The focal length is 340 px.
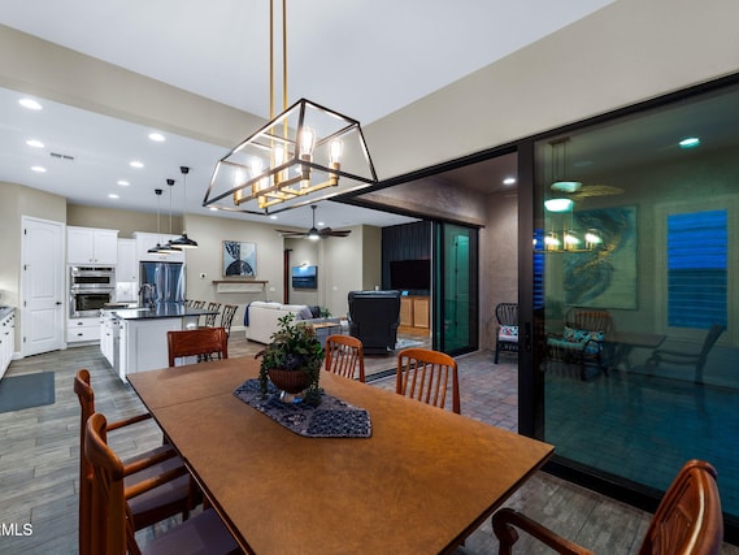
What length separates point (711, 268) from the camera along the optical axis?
6.09ft

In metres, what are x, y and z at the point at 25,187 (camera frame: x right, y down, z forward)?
(-5.65, -1.47, 5.38)

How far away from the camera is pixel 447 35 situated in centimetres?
229

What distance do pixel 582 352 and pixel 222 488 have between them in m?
2.26

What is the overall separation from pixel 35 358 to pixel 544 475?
7.27 meters

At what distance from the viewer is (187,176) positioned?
5.09m

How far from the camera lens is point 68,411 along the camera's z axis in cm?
327

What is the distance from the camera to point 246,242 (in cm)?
867

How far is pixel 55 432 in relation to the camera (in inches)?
112

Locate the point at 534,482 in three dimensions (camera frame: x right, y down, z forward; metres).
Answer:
(1.08, 1.35, 2.31)

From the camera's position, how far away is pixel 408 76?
2.73 m

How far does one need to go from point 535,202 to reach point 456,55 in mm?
1190

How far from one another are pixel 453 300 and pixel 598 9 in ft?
12.9

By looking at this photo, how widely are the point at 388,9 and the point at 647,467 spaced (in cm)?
311

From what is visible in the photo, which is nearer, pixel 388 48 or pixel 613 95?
pixel 613 95

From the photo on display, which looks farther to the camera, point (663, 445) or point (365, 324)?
point (365, 324)

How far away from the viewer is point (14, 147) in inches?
153

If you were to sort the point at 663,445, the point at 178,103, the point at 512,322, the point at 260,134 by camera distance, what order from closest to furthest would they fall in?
1. the point at 260,134
2. the point at 663,445
3. the point at 178,103
4. the point at 512,322

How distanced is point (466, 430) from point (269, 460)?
77 centimetres

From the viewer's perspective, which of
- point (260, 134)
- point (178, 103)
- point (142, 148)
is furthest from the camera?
point (142, 148)

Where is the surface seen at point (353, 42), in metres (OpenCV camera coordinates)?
(-0.11, -1.60, 2.33)

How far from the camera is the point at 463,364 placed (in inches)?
207

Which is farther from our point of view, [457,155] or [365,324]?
[365,324]
